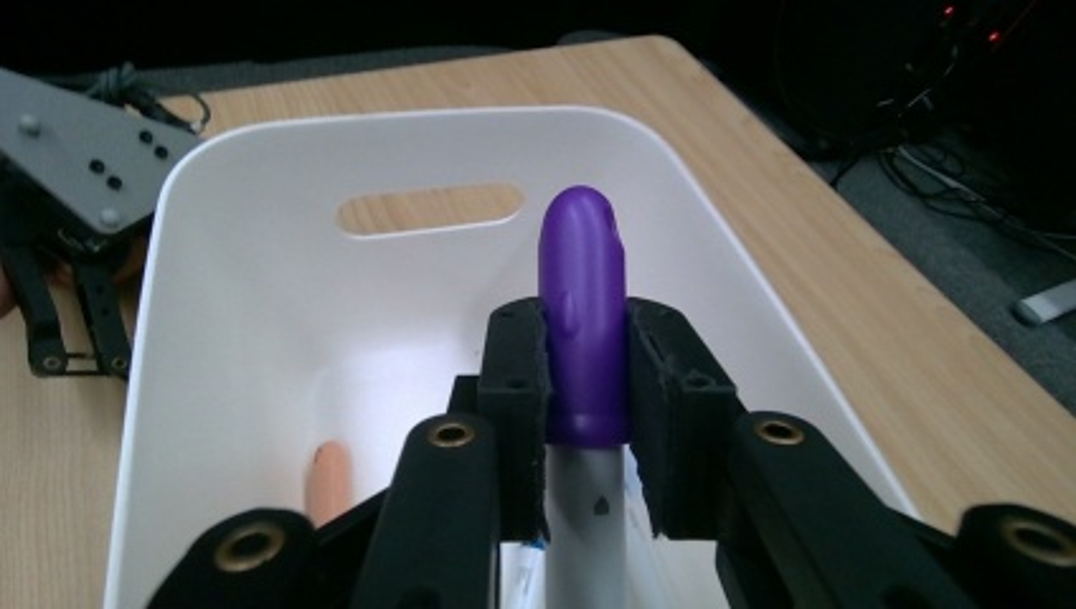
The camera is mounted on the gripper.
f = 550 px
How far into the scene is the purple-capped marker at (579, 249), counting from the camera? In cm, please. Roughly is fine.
10
